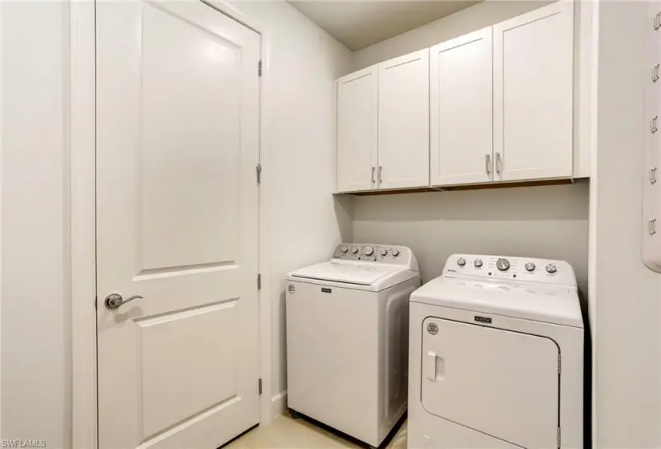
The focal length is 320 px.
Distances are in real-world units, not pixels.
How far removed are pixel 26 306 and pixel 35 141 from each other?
59 cm

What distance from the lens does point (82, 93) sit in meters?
1.23

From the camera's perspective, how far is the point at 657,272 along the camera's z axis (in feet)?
3.03

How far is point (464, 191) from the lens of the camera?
87.6 inches

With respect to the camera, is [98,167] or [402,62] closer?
[98,167]

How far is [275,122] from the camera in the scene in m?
2.01

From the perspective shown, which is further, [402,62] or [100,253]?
[402,62]

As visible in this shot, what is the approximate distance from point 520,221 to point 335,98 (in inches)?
61.8

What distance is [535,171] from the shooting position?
1.71m

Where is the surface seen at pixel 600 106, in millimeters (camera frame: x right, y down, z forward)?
(845, -370, 1006)

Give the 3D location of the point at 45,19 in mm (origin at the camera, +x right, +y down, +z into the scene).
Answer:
(-1024, -735, 1153)

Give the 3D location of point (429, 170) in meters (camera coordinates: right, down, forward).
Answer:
(0.63, -0.35, 2.05)

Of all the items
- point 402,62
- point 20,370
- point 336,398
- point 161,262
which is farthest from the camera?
point 402,62

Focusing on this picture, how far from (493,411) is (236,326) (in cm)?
131

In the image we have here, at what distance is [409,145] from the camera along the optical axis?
2.12 metres

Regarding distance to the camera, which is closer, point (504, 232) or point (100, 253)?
point (100, 253)

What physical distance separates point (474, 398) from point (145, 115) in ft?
6.27

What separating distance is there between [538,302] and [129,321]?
1.77 m

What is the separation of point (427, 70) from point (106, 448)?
2.54 m

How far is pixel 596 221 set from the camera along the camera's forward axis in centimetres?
105

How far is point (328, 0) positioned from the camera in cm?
207

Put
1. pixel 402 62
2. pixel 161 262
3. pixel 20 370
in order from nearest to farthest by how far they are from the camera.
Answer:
1. pixel 20 370
2. pixel 161 262
3. pixel 402 62

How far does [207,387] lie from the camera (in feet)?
5.49
